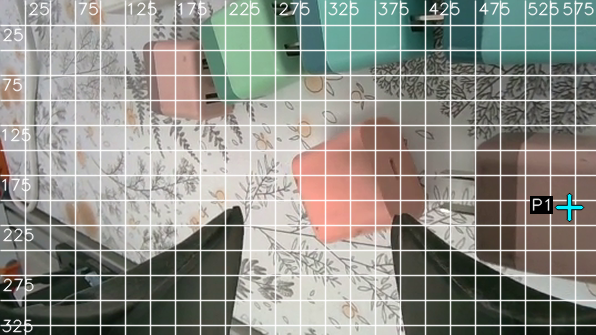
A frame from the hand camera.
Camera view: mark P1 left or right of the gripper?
I'm going with right.
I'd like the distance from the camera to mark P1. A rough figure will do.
Around 12 centimeters.
